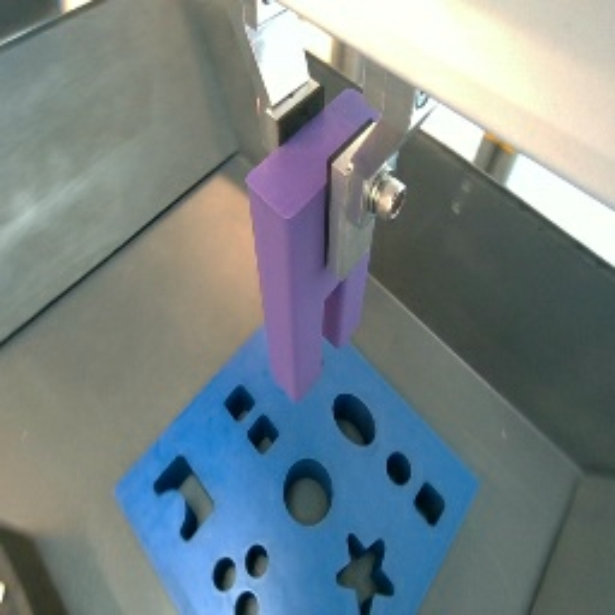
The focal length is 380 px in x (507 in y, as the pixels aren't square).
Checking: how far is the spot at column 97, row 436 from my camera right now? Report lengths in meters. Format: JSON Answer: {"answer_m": 0.388}
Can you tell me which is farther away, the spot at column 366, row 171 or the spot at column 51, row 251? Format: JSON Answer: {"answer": "spot at column 51, row 251"}
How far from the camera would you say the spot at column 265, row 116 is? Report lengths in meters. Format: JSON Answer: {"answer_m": 0.128}
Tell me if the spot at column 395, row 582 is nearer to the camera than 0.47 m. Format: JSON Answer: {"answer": true}
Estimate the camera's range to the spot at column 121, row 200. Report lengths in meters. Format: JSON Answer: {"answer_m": 0.486}
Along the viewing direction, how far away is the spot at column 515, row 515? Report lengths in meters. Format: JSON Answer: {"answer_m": 0.365}
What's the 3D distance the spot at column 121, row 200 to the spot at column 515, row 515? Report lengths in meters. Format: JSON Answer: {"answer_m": 0.528}
